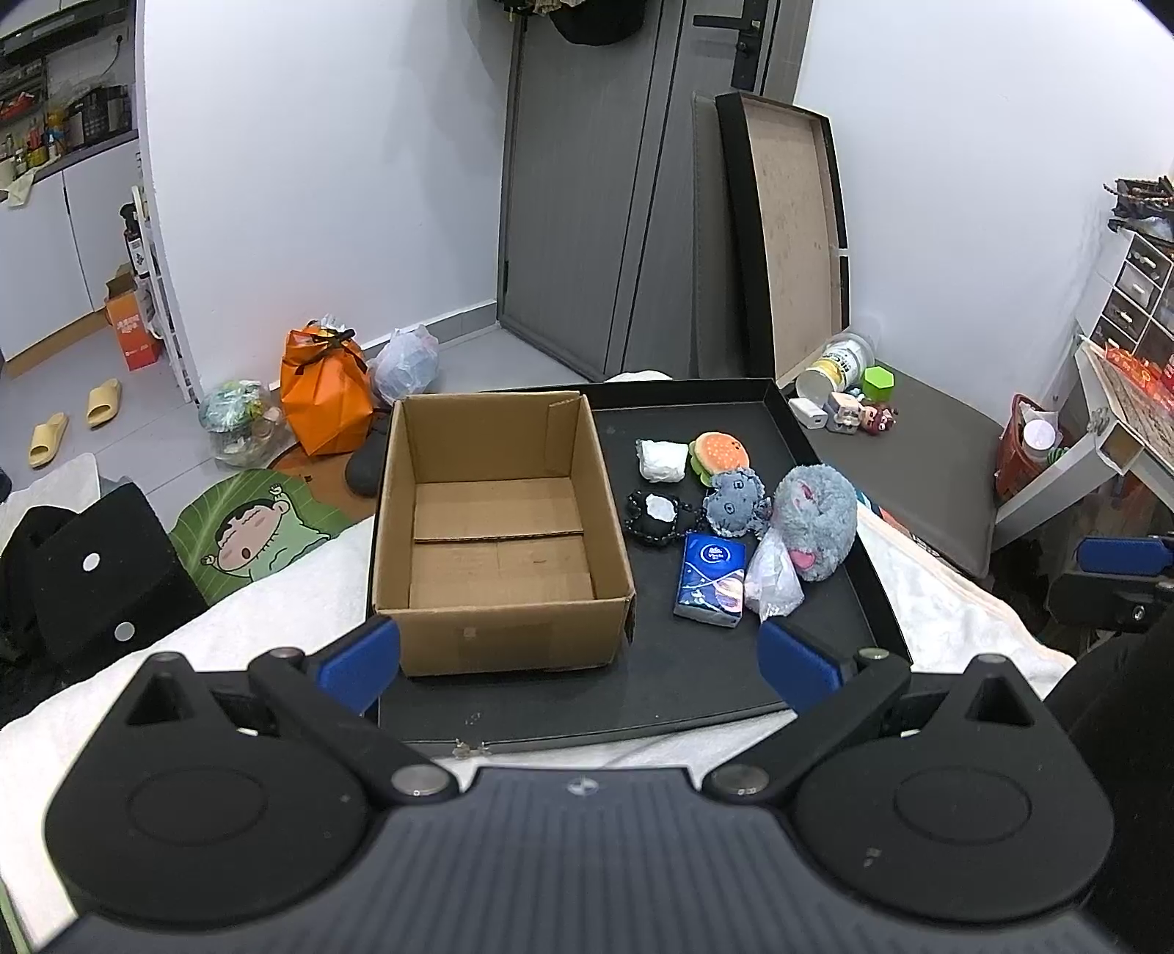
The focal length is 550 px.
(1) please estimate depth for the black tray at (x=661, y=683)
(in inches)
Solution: 14.7in
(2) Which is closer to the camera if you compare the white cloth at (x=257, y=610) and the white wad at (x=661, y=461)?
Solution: the white cloth
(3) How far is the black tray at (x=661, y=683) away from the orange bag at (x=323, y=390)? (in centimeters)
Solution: 96.7cm
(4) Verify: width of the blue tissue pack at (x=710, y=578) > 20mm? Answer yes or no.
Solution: yes
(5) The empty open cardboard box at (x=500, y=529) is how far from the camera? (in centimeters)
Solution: 44.5cm
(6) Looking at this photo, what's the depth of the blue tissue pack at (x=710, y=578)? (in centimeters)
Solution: 41.5cm
